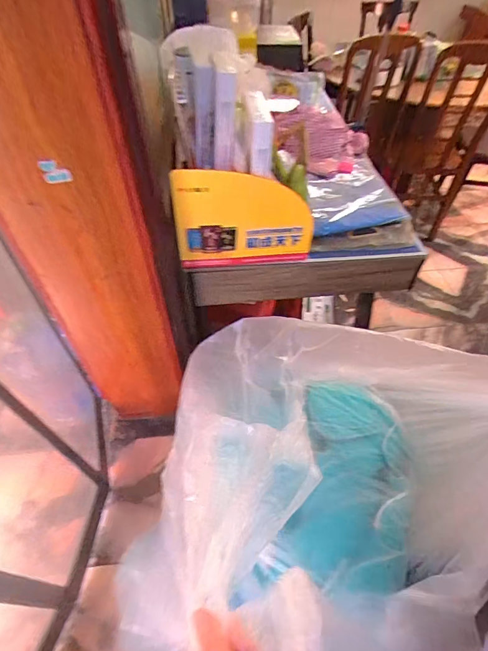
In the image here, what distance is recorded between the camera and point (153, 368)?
3.790 feet

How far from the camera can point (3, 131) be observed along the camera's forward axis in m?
0.628

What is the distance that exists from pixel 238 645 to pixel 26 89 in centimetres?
77.0

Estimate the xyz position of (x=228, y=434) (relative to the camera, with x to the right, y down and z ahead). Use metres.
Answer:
(-0.021, 0.153, 0.512)

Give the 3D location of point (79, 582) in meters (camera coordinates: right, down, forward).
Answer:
(-0.482, 0.753, 1.063)

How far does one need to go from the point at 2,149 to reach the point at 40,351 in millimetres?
720

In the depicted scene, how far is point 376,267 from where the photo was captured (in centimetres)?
92.4

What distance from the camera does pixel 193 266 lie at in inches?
33.72

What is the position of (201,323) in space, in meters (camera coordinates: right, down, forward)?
(-0.119, -0.004, 1.017)

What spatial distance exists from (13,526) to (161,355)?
77.8 centimetres

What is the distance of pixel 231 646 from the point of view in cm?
26.4

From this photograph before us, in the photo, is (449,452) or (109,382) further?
(109,382)

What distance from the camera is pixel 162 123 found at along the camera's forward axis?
64.0 centimetres

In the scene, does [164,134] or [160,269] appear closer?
[164,134]

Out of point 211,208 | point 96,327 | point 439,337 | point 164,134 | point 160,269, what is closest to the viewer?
point 164,134

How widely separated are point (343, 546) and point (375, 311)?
1.316 m

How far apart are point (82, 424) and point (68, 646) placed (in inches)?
24.59

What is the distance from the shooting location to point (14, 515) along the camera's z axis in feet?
4.043

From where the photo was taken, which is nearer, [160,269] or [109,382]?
[160,269]

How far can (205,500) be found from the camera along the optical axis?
401 millimetres

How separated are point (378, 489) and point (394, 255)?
0.564m

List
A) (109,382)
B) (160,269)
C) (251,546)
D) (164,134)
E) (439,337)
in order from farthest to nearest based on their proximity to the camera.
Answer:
(439,337) > (109,382) > (160,269) > (164,134) > (251,546)

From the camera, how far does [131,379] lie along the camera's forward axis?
47.36 inches
